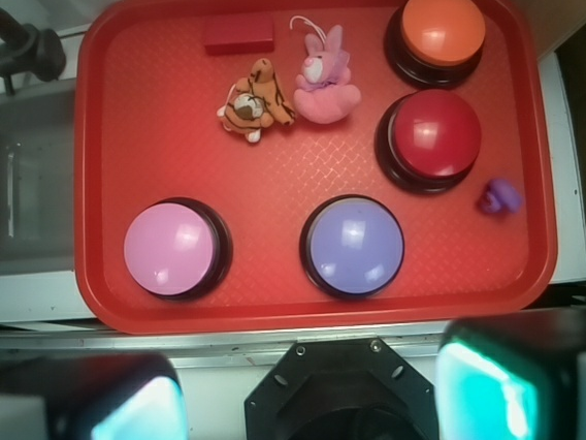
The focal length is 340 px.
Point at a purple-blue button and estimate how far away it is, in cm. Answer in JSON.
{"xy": [353, 243], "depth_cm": 25.4}
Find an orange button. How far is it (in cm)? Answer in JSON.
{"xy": [441, 31], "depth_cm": 26.8}
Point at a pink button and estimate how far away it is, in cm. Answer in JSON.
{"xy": [171, 250], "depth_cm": 24.7}
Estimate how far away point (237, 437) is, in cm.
28.2
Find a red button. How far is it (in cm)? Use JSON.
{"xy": [432, 131], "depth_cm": 26.0}
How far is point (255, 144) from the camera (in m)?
0.294
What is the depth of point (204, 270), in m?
0.250
